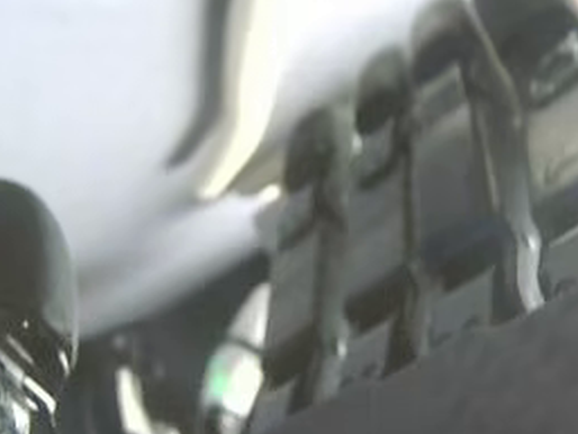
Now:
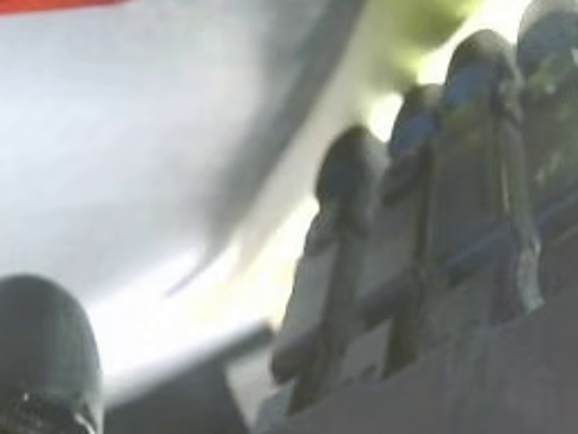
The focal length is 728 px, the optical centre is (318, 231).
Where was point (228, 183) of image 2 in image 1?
[189, 0]
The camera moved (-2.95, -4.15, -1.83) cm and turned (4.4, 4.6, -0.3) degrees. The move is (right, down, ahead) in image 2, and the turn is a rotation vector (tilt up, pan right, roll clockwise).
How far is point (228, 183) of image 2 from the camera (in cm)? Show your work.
In image 1: (189, 0)
Lens distortion: small
Without the rotation = (189, 0) rotated by (-4.4, -4.6, 0.3) degrees = (132, 56)
Disparity in y = 56 − 183 = -127 px
Pixels from centre = 56 − 231 = -175 px
Depth = (focal length × move down − pixels from centre × move ahead) ÷ disparity = (728 × (-4.15) − (-175) × (-1.83)) ÷ (-127) = (-3021.2 − 320.25) ÷ (-127) = -3341.45 ÷ (-127) = 26.3 cm
